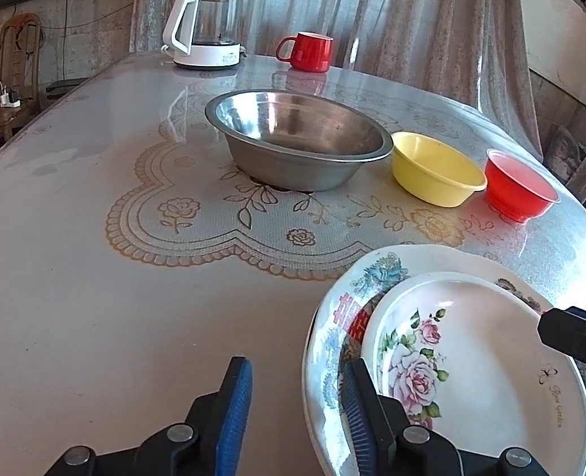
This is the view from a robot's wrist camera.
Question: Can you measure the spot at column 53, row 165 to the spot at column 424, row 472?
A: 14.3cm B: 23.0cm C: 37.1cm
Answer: C

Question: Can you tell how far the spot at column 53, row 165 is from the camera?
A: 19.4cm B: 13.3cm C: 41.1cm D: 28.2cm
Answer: D

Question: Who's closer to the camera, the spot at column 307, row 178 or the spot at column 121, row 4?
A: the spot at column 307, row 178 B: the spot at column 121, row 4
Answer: A

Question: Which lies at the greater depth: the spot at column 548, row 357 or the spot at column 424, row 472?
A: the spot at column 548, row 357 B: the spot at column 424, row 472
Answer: A

